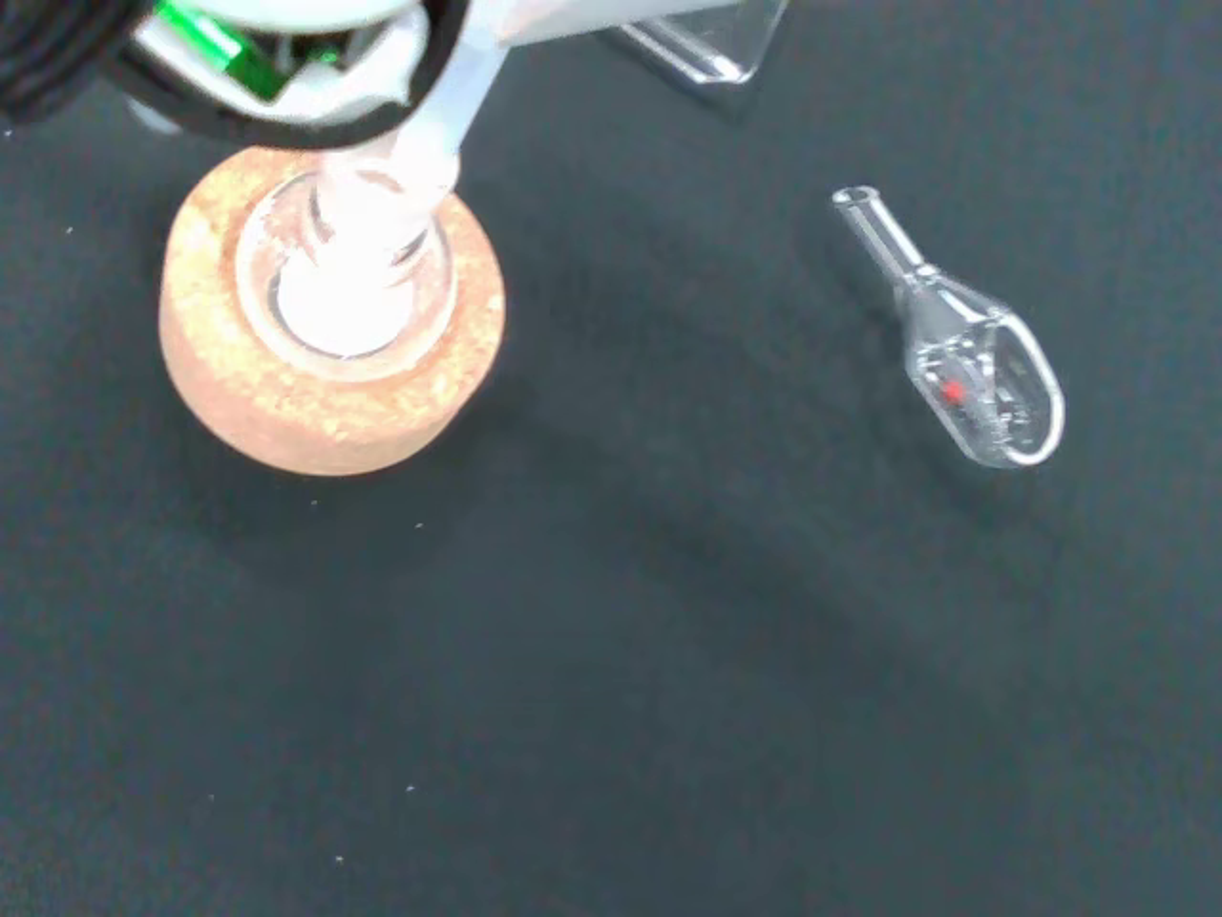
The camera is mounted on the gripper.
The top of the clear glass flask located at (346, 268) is 0.096 m above the tabletop.
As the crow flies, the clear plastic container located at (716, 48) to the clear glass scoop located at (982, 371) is 0.137 m.
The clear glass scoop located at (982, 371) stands 0.027 m high.
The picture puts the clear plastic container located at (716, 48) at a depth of 0.387 m.
